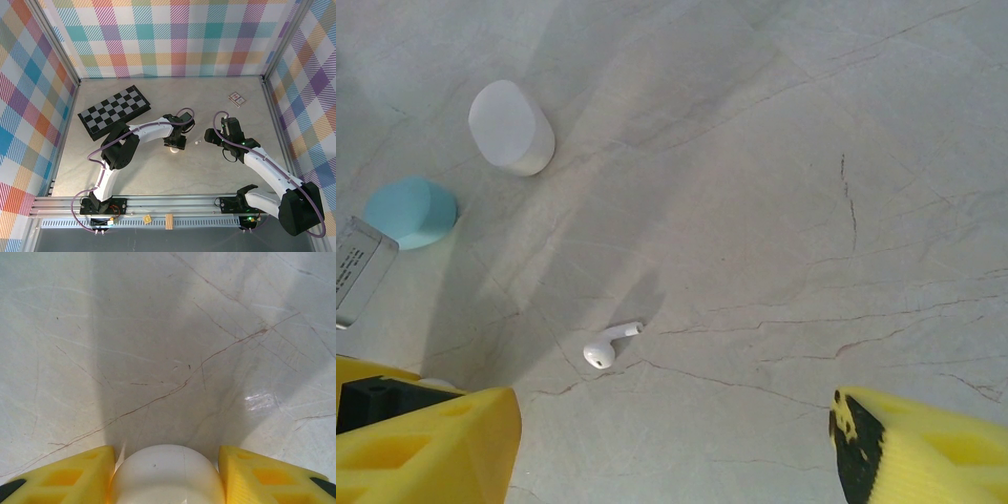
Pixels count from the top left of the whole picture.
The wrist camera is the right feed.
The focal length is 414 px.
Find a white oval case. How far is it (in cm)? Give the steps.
Position in the image: (512, 128)
Opposite edges: (481, 91), (541, 171)
Apparent size = √((541 - 481)² + (171 - 91)²) = 100 px
Physical size ≈ 6.1 cm
Depth = focal length · physical size / apparent size = 414 · 6.1 / 100 = 25.3 cm
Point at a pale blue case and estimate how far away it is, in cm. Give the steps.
Position in the image: (410, 210)
Opposite edges: (382, 186), (446, 235)
Apparent size = √((446 - 382)² + (235 - 186)²) = 81 px
Physical size ≈ 5.1 cm
Depth = focal length · physical size / apparent size = 414 · 5.1 / 81 = 26.1 cm
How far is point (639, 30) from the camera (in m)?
0.246
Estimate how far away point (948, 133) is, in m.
0.179
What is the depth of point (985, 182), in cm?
17.1
